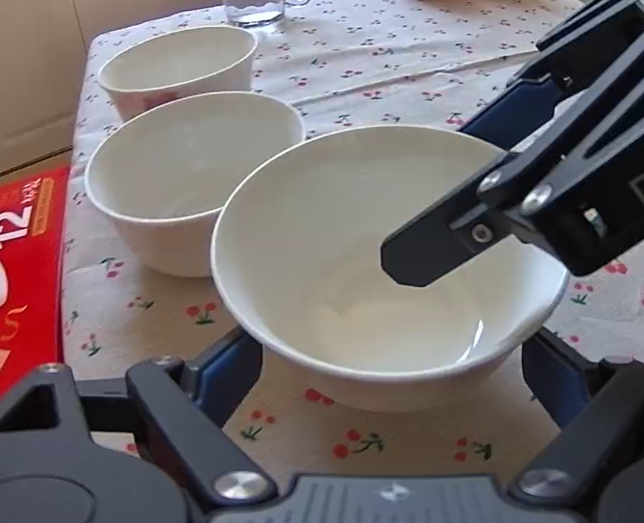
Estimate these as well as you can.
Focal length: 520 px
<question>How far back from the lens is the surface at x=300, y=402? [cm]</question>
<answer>19.7 cm or so.</answer>
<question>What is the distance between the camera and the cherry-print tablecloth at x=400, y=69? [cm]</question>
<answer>Roughly 39.1 cm from the viewpoint.</answer>
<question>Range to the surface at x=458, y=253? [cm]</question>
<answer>About 12.7 cm.</answer>
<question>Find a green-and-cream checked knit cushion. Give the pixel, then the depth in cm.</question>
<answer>I can't answer that: there isn't a green-and-cream checked knit cushion in the photo.</answer>
